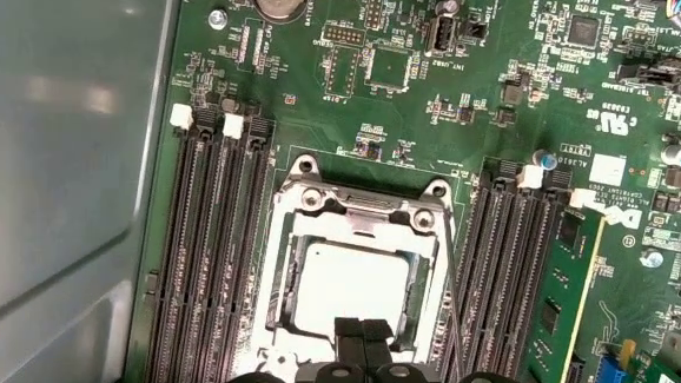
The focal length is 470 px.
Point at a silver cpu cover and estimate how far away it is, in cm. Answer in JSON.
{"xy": [351, 252], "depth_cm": 18.9}
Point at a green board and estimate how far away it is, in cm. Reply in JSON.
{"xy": [356, 87], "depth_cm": 19.1}
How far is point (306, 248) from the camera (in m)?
0.192
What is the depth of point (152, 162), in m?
0.195
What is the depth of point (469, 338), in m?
0.196
